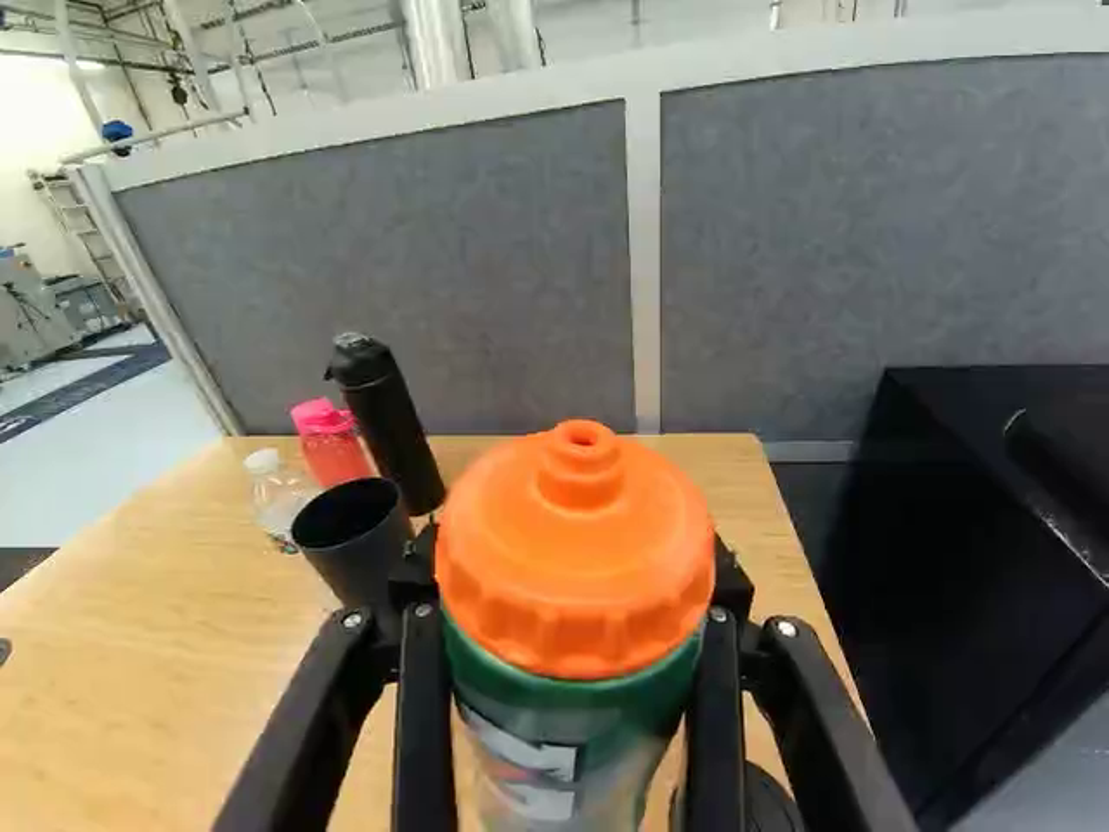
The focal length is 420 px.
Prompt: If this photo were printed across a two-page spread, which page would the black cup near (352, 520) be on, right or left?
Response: Left

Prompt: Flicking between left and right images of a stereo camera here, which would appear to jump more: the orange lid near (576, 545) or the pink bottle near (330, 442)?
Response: The orange lid

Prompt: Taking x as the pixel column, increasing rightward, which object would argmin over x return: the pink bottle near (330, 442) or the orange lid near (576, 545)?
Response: The pink bottle

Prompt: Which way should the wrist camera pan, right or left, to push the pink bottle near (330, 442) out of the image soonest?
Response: Right

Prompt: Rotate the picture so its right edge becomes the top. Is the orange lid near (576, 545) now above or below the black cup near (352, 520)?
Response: Above

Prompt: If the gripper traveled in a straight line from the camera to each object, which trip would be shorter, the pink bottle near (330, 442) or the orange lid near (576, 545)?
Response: The orange lid

